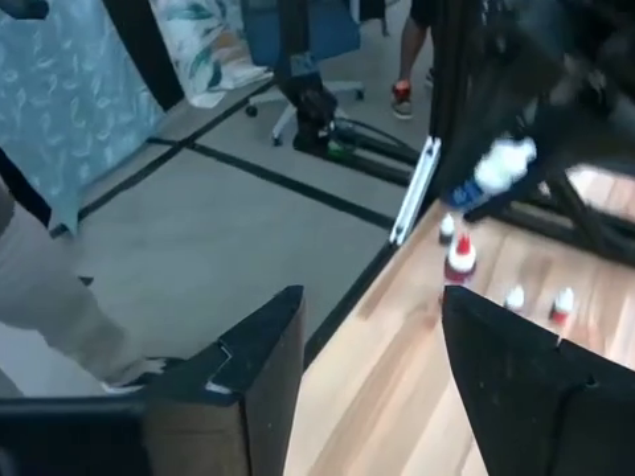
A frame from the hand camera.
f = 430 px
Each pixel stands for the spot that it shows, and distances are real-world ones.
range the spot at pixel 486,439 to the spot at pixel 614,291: 535 millimeters
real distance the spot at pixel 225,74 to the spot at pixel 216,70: 82 millimeters
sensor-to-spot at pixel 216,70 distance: 2815 millimeters
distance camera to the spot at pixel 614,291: 507 millimeters
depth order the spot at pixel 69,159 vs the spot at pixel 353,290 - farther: the spot at pixel 69,159
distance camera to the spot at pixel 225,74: 2884 millimeters
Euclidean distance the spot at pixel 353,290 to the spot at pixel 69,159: 1968 millimeters
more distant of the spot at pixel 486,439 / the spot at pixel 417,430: the spot at pixel 417,430
